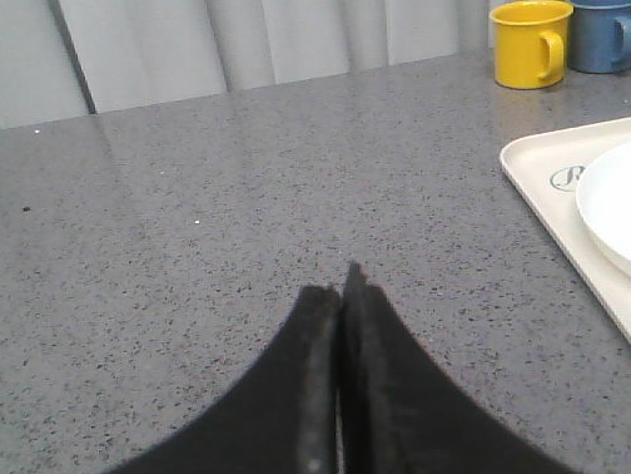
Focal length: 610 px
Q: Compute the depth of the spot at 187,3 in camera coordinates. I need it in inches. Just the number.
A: 25.6
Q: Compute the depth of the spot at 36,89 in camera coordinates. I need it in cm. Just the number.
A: 69.4
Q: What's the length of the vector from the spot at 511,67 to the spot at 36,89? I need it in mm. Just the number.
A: 514
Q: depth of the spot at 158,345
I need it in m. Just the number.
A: 0.368
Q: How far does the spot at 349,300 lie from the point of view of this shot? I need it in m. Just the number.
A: 0.117
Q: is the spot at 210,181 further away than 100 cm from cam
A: no
